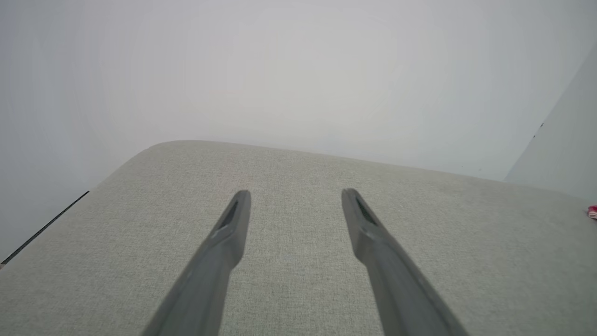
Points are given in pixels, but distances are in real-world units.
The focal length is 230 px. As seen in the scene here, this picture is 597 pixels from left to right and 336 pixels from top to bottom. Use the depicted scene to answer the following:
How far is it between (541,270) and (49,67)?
3.580ft

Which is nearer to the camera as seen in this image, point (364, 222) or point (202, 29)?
point (364, 222)

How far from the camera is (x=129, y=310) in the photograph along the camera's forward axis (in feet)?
0.613

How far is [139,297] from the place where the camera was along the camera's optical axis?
19.7 cm

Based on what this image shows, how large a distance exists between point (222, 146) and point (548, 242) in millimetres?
571

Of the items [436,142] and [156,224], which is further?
[436,142]

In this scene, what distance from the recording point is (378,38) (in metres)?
0.535

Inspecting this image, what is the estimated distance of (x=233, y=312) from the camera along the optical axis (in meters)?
0.195

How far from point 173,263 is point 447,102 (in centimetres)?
71.7

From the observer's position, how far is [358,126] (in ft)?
2.136

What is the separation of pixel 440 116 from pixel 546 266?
457mm

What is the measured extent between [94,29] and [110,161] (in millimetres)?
387

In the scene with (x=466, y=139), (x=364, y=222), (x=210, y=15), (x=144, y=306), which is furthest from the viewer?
(x=466, y=139)

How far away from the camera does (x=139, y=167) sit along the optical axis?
391 millimetres

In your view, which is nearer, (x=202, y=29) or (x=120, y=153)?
(x=202, y=29)

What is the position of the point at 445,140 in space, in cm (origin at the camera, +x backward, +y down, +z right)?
(-67.7, -6.0, 44.7)

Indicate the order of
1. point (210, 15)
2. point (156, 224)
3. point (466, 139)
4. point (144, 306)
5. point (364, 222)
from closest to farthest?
point (364, 222) → point (144, 306) → point (156, 224) → point (210, 15) → point (466, 139)

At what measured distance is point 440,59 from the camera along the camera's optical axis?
1.843 feet

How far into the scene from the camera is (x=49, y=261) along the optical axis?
22.1cm

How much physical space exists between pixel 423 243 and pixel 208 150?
39.5 centimetres

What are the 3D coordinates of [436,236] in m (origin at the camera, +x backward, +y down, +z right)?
(-0.296, 0.100, 0.184)

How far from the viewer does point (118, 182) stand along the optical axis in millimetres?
350

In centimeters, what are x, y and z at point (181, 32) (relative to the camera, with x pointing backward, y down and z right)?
(-53.4, -30.4, -27.4)
